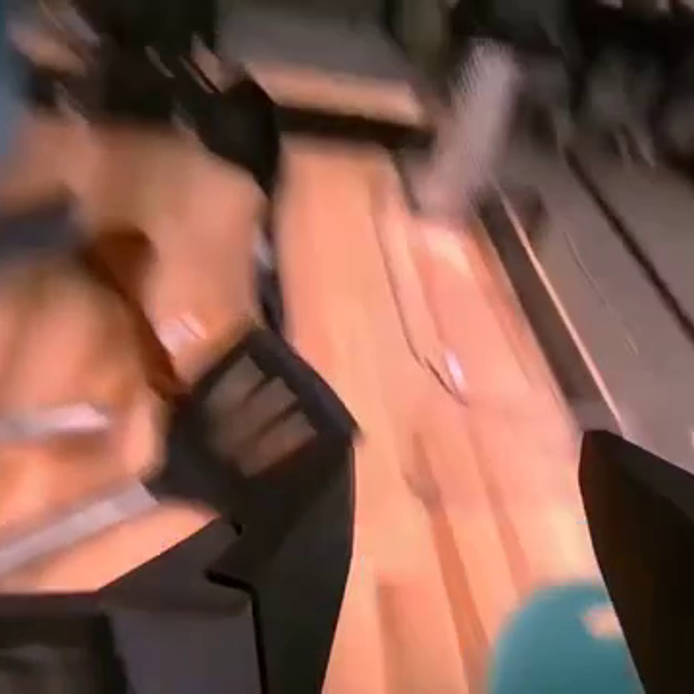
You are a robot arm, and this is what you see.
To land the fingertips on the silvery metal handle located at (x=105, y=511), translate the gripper 0.182m to the left, 0.146m down and 0.188m forward.
